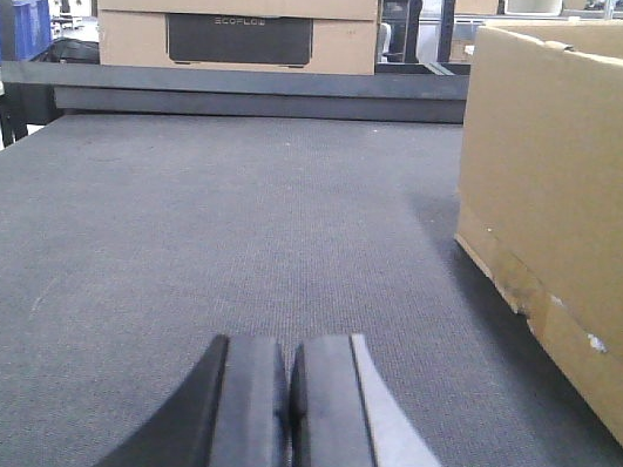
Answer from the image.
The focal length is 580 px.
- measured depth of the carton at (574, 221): 344 millimeters
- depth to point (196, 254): 498 millimeters
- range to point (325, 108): 958 millimeters
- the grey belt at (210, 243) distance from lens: 520 millimeters
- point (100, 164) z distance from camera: 712 millimeters
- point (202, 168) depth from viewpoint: 713 millimeters
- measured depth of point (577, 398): 357 millimeters
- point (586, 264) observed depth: 336 millimeters
